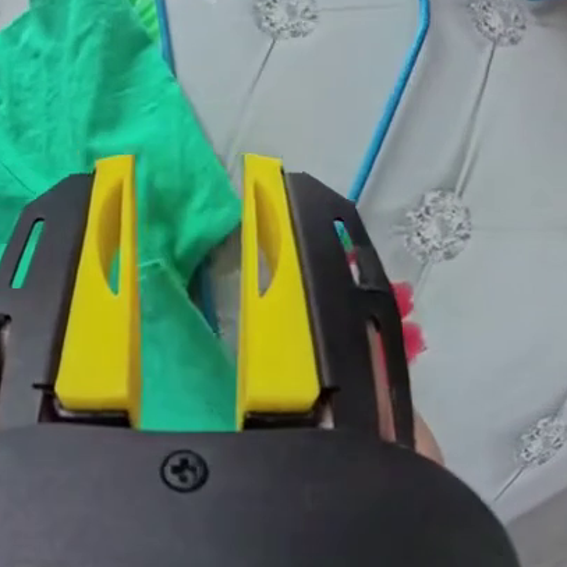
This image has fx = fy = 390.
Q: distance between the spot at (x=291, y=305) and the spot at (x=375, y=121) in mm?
143 millimetres
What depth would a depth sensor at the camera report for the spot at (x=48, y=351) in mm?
64 millimetres
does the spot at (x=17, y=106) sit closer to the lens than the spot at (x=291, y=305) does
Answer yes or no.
No
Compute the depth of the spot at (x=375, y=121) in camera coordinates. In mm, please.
189 millimetres
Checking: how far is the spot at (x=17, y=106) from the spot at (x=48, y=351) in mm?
228 millimetres
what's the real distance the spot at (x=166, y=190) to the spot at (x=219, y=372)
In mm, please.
94 millimetres
